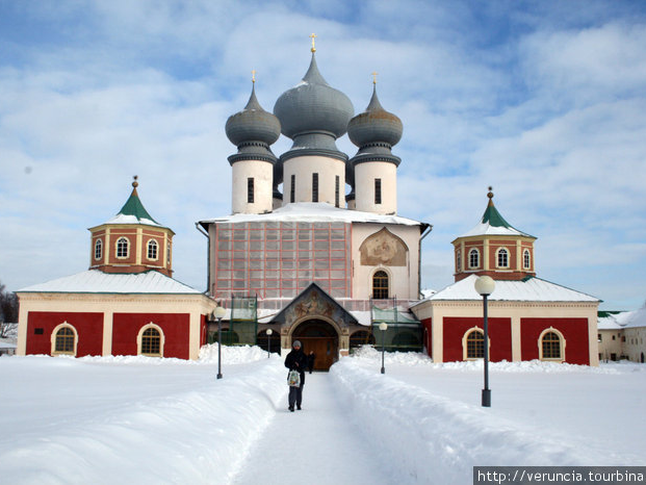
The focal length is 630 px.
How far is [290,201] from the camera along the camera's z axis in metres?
43.6

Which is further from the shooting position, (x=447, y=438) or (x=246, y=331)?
(x=246, y=331)

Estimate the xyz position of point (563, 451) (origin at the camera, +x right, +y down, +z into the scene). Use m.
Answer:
(1.83, 1.59, 4.88)

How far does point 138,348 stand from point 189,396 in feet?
78.4

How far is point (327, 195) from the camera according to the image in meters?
43.1

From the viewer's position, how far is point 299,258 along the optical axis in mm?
37976

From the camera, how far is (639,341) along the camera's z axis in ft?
198

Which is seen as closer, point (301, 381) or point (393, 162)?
point (301, 381)

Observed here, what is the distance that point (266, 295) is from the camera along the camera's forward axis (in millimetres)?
37459

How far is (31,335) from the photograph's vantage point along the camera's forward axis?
32.0 metres

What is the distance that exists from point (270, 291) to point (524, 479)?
33127 mm

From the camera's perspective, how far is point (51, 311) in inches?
1268

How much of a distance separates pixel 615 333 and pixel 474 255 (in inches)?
1380

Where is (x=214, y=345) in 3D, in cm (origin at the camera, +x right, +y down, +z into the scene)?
(-581, 550, 3393)

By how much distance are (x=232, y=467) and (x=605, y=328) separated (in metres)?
64.1

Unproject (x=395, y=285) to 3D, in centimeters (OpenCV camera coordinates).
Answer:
(447, 265, 3906)

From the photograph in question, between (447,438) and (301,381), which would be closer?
(447,438)

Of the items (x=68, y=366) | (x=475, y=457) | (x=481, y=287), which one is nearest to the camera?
(x=475, y=457)

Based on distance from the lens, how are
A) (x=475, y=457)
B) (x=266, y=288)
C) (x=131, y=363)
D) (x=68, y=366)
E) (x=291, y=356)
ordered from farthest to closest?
1. (x=266, y=288)
2. (x=131, y=363)
3. (x=68, y=366)
4. (x=291, y=356)
5. (x=475, y=457)

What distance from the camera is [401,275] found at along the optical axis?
39198 millimetres

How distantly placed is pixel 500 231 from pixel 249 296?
1523 centimetres

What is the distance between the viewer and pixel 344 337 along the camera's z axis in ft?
111

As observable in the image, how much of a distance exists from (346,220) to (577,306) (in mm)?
13755
